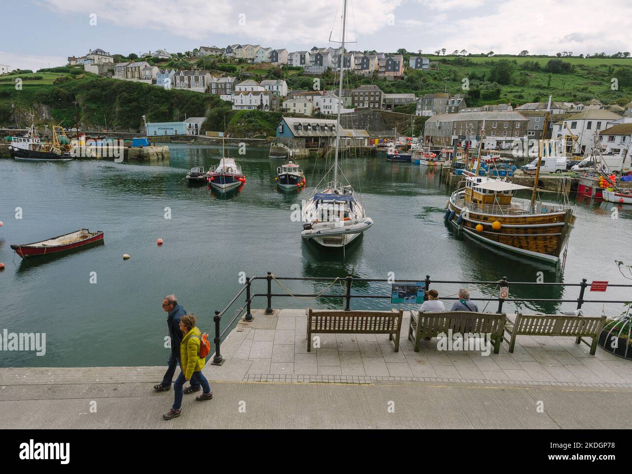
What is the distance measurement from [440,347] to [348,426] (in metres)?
3.13

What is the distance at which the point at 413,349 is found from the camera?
25.4ft

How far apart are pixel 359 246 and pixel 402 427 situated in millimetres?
20027

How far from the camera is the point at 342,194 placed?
2679 centimetres

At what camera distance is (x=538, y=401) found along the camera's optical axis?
6.10m

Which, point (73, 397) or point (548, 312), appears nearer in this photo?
point (73, 397)

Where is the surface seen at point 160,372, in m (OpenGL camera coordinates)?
(-2.74, -2.38, -6.86)

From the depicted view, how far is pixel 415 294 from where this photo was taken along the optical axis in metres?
9.11

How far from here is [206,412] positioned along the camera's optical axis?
5.64m

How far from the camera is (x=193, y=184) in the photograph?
4940 centimetres

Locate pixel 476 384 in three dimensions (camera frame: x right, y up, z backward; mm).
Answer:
(2728, -2499, -6573)

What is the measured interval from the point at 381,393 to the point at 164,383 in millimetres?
3461

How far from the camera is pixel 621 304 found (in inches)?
712

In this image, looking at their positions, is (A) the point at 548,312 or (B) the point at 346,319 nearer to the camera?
(B) the point at 346,319

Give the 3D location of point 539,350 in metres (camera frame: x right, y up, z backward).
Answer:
(4.57, -2.32, -7.90)

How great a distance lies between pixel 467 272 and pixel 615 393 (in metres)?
15.9

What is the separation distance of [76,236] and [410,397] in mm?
23749

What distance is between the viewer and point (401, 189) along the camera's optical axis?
52211 mm

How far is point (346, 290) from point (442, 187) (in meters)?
49.7

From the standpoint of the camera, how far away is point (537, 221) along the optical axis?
22847mm
